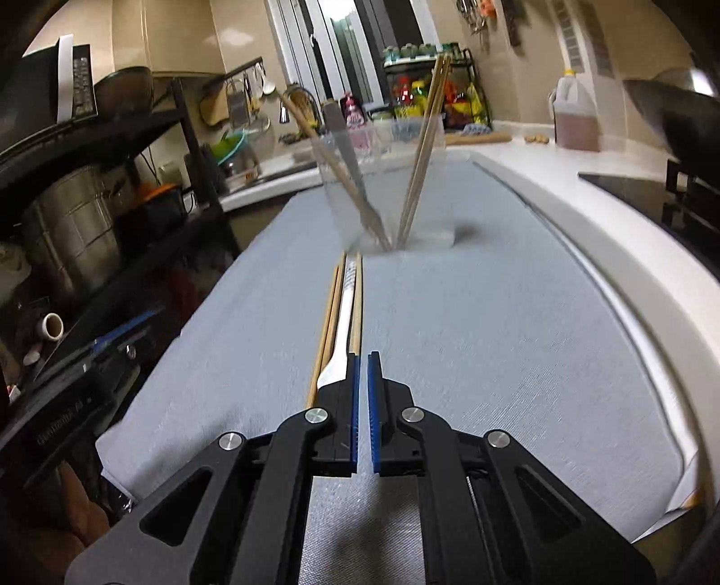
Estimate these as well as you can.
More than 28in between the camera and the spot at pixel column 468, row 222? No
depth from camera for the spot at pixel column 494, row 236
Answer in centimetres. It's 30.8cm away.
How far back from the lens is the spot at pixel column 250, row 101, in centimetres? 108.0cm or so.
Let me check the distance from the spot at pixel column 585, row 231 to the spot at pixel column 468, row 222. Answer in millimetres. roughly 170mm
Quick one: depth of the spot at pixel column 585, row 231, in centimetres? The spot at pixel column 585, row 231 sits about 20.5cm away.
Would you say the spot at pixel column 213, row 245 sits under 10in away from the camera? No
